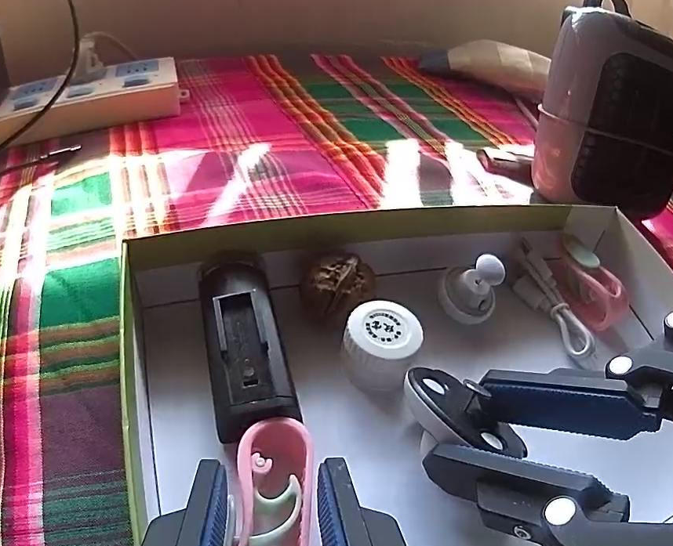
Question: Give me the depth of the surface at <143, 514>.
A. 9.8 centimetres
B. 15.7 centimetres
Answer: A

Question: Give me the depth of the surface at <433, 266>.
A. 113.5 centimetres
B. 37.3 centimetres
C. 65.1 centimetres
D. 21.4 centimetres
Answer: D

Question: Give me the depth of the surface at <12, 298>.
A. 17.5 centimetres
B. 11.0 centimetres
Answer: A

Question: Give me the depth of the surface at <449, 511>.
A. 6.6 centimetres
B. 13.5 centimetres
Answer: B

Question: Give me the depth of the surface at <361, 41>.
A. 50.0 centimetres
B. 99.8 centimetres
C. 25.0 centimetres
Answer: A

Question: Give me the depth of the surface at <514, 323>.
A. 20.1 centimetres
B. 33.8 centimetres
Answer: A

